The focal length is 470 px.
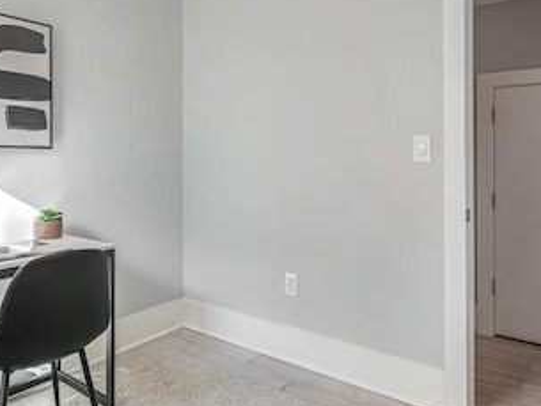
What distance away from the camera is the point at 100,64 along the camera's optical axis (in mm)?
2590

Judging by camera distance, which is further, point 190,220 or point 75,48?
point 190,220

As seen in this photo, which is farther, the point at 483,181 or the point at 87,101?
the point at 483,181

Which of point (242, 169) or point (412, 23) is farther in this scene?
point (242, 169)

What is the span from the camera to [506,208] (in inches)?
134

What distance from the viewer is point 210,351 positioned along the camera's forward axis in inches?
116

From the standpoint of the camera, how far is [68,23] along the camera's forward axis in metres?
2.39

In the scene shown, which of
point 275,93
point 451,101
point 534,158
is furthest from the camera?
point 534,158

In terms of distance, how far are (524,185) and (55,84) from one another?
3.00 m

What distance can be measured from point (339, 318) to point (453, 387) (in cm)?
61

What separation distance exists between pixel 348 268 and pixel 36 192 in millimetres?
1683

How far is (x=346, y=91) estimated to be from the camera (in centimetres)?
251

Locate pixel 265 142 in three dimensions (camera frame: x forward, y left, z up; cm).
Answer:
(284, 4, 38)

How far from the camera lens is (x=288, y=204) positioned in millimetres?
2813

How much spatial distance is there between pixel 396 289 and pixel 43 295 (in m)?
1.65

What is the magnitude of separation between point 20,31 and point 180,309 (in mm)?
2022

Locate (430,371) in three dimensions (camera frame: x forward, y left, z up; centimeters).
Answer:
(243, -73, -76)

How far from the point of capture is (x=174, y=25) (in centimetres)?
304

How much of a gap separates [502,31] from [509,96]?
456mm

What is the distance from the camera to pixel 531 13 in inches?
124

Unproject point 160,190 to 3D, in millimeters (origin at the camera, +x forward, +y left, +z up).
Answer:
(3077, 732, 97)

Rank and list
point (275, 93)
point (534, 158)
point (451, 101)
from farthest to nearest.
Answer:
1. point (534, 158)
2. point (275, 93)
3. point (451, 101)

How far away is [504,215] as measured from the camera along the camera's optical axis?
3.40 m
